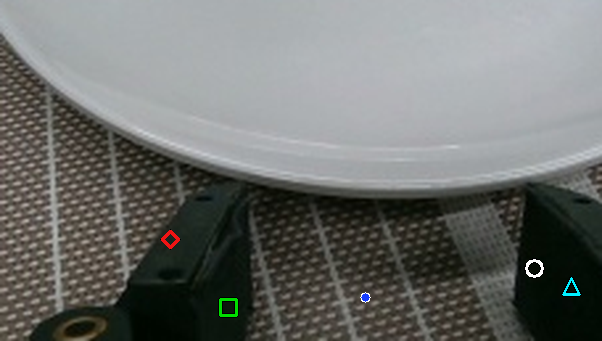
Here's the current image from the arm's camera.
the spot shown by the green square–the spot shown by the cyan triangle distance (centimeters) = 4.7
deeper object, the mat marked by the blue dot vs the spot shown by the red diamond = mat marked by the blue dot
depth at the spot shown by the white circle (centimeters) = 8.5
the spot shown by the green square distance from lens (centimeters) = 7.9
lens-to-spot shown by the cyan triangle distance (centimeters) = 7.5
